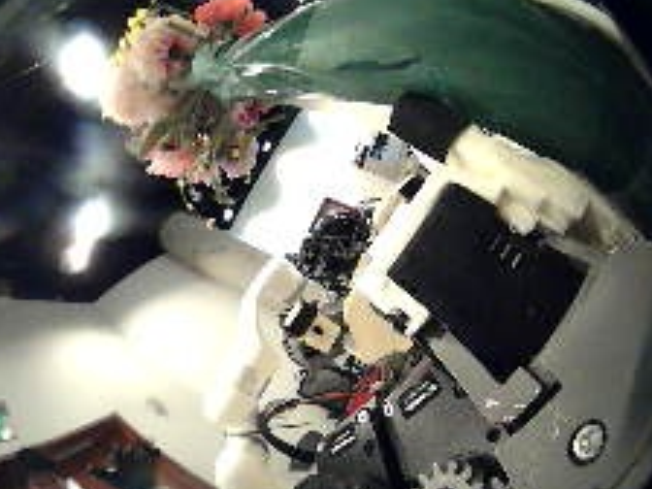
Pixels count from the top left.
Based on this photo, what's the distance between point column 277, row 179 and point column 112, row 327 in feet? 12.6 feet
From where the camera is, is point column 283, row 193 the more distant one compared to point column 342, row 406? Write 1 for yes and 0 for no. 1
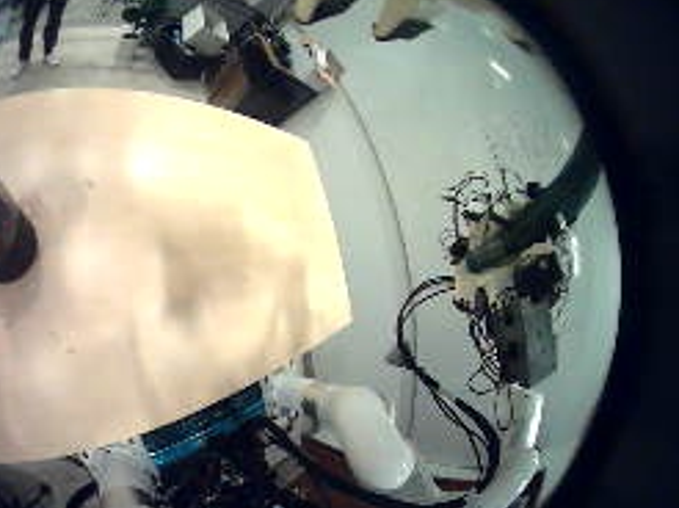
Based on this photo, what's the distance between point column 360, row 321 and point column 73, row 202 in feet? 4.5 feet
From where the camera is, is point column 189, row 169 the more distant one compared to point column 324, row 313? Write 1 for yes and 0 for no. 0
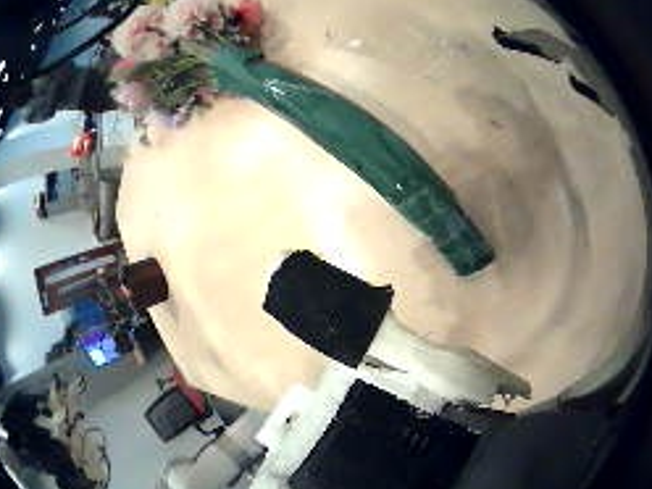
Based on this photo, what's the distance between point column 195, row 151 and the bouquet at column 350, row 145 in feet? 0.8 feet
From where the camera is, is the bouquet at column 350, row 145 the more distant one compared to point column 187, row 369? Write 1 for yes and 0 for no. 0
